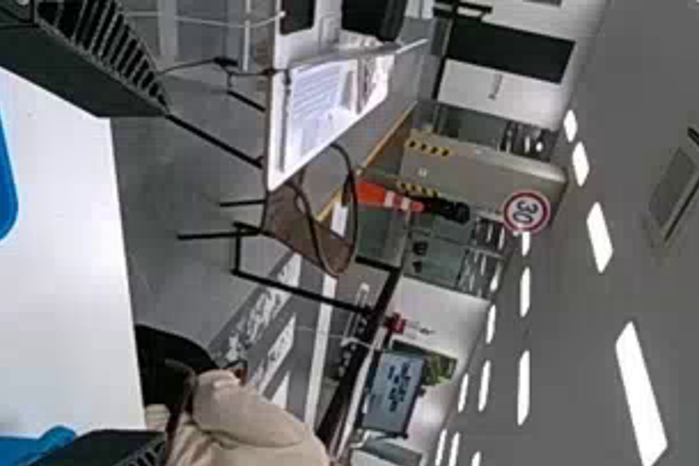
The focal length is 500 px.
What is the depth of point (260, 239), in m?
3.131
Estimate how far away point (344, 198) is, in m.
5.119
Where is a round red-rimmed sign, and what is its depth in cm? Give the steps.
Pixel: (528, 205)
Edges: (503, 212), (548, 212)
Span in the image = 548 − 503 = 45 px
Real span ≈ 43.8 cm
Depth = focal length × real span ÷ span in the image = 500 × 43.8 ÷ 45 = 486.7 cm
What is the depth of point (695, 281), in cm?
322.7
